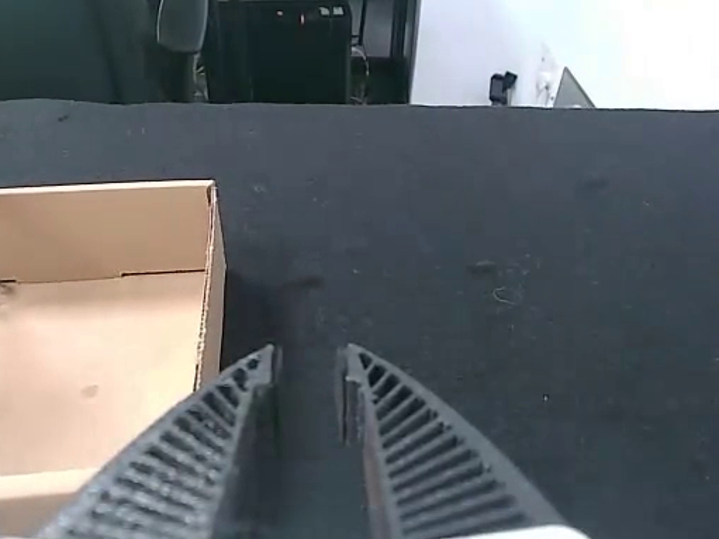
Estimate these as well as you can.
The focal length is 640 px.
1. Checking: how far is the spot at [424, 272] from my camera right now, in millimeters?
312 mm
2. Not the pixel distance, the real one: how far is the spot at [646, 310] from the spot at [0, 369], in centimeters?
28.4 cm
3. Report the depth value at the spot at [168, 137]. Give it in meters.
0.399 m
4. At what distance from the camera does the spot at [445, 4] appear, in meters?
1.741 m
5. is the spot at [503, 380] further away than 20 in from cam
no
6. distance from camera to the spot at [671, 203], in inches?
13.7 in
